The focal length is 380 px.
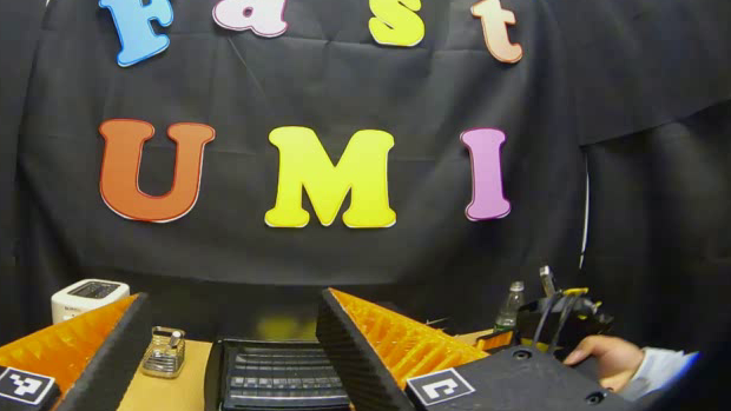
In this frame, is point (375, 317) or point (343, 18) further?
point (343, 18)

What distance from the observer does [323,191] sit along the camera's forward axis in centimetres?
88.8

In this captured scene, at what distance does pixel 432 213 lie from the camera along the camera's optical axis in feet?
3.115

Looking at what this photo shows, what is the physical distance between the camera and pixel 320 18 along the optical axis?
959 millimetres

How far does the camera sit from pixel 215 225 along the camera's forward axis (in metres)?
0.811

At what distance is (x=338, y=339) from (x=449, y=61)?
1057 mm

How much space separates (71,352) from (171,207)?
2.608ft

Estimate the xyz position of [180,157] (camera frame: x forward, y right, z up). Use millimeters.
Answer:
(797, -429, 121)

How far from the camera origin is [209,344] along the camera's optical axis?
29.60 inches

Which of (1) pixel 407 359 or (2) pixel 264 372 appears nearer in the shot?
(1) pixel 407 359

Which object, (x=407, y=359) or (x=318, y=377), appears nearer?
(x=407, y=359)

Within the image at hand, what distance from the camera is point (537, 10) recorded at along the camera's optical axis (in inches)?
41.07

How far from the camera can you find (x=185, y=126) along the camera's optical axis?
802mm

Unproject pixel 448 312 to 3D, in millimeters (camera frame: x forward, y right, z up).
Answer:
(979, 242, -331)

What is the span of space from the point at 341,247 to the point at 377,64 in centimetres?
56.4

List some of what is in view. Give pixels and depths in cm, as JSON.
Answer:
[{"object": "oven", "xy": [276, 377], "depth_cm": 59.8}, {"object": "small jar", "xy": [164, 352], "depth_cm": 58.3}]

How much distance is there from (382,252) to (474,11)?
87.0 centimetres

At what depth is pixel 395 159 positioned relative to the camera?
0.949 meters
